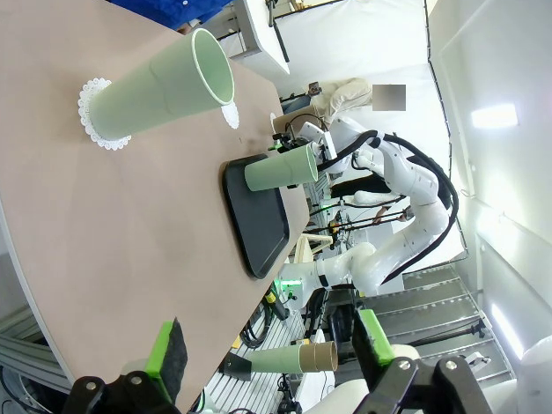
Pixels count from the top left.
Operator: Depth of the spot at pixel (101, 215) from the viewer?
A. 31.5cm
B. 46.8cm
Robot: A
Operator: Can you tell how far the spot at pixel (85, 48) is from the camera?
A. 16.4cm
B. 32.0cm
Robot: B
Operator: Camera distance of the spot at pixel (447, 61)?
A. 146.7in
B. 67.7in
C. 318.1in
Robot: A
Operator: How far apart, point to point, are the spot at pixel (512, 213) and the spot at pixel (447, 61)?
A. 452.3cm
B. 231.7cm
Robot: B
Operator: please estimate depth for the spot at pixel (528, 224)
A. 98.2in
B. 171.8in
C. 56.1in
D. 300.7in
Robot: A
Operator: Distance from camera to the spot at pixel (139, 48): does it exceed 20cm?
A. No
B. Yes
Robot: B
